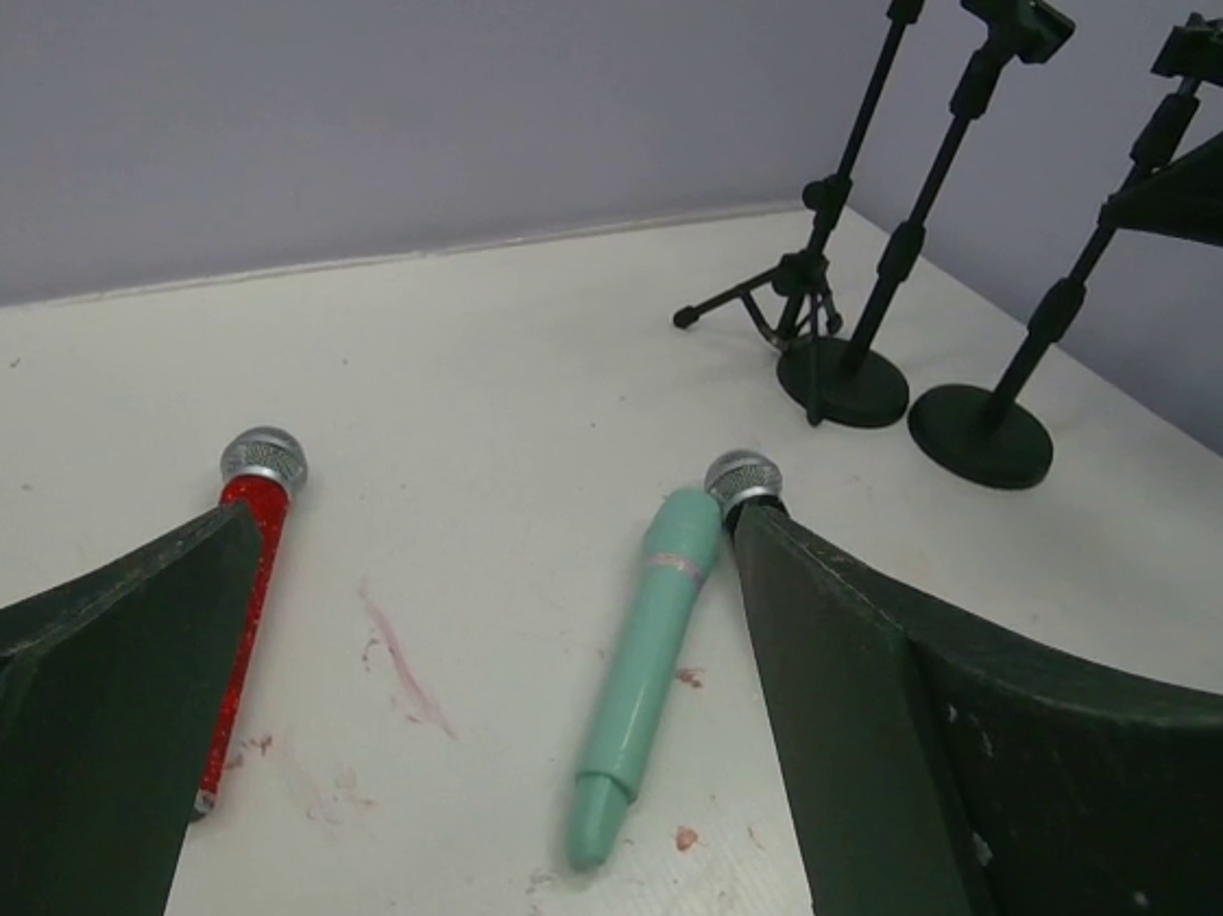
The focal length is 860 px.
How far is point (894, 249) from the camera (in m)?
0.63
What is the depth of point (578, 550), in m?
0.54
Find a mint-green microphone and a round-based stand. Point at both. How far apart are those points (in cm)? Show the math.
Mint-green microphone: pixel (683, 537), depth ~ 50.3 cm
Round-based stand: pixel (1008, 456), depth ~ 65.8 cm
Gap across the image ~ 28.4 cm
Depth gap = 65.8 - 50.3 = 15.5 cm
Total distance = sqrt(gap across the image**2 + depth gap**2) = sqrt(28.4**2 + 15.5**2) = 32.4 cm
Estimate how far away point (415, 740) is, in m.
0.43
